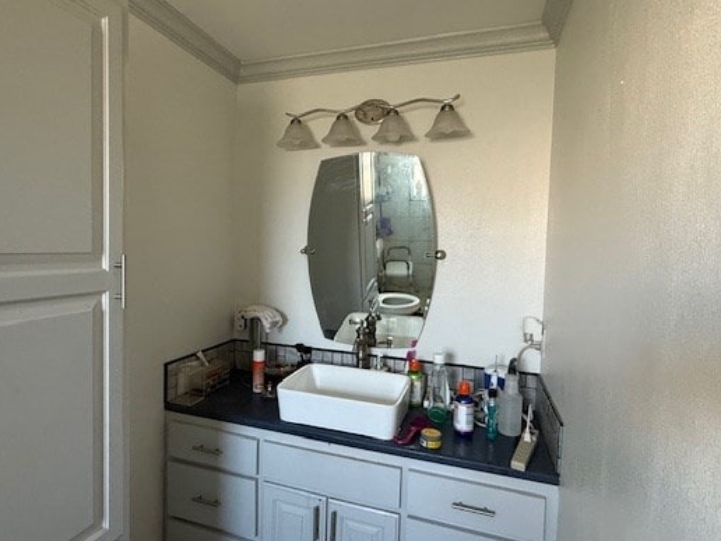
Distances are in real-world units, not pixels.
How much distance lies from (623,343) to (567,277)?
56 cm

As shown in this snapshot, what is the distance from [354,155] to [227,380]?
3.96ft

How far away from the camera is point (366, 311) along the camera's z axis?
6.60ft

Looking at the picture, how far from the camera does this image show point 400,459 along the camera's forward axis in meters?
1.48

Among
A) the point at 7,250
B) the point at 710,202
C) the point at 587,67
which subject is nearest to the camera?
the point at 710,202

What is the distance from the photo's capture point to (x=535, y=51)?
1767 millimetres

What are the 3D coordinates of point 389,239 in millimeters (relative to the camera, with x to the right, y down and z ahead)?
(123, -138, 1965)

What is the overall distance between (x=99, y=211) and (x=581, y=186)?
123 cm

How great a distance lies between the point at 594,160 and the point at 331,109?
48.9 inches

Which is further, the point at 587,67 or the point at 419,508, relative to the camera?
the point at 419,508

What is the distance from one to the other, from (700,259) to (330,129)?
5.50 feet

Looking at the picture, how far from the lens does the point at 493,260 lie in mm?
1857

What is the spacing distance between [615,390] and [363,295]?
1.25 metres

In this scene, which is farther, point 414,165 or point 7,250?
point 414,165

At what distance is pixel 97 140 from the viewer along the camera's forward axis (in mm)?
982

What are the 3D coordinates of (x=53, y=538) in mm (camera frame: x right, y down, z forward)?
(-675, 589, 917)

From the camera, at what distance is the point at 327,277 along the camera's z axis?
6.73 feet

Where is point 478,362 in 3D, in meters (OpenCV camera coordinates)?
(0.49, 0.39, 1.89)

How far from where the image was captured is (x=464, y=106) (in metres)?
1.86

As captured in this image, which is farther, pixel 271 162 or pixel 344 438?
pixel 271 162

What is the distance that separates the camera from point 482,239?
187cm

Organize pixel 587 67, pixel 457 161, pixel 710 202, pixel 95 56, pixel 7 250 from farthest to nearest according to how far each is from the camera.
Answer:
pixel 457 161 > pixel 587 67 > pixel 95 56 > pixel 7 250 > pixel 710 202

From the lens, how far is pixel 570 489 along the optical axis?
1.21 meters
